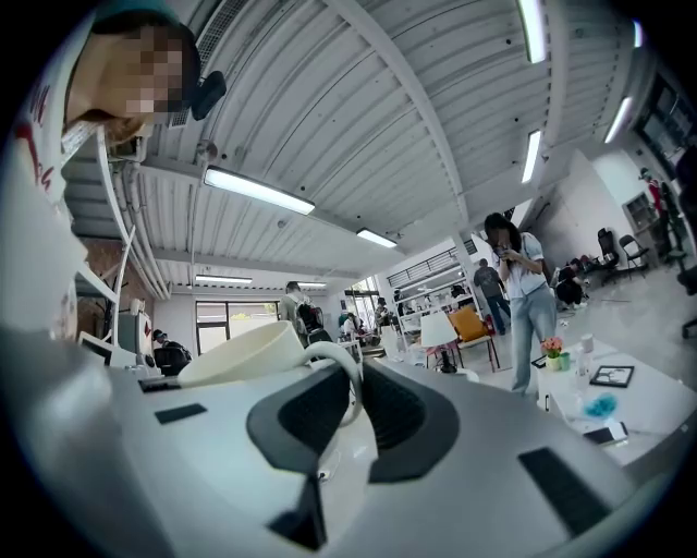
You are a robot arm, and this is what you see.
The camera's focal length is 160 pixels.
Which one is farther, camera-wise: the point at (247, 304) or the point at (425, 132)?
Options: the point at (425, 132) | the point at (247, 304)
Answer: the point at (247, 304)
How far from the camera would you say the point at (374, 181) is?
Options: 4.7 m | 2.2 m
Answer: 2.2 m
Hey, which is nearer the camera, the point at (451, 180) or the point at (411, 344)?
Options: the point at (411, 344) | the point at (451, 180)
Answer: the point at (451, 180)
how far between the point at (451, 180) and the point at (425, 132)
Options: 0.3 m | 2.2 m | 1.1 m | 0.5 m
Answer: 1.1 m
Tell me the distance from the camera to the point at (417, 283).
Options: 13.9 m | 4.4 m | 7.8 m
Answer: 4.4 m
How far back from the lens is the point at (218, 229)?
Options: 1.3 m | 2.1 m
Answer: 2.1 m
